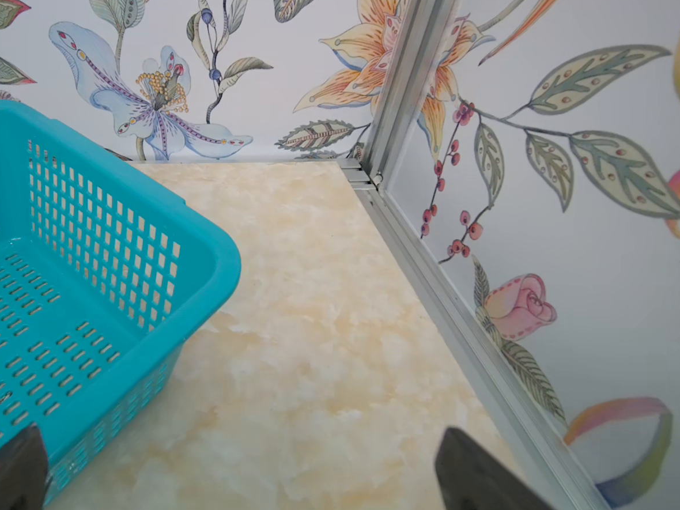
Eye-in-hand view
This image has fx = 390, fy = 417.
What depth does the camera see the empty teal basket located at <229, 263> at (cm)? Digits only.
18.6

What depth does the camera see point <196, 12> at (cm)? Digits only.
36.6

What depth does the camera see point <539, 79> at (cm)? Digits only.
37.3

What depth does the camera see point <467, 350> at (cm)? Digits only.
36.9

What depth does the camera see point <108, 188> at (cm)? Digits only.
21.8

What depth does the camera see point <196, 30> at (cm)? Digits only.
37.6

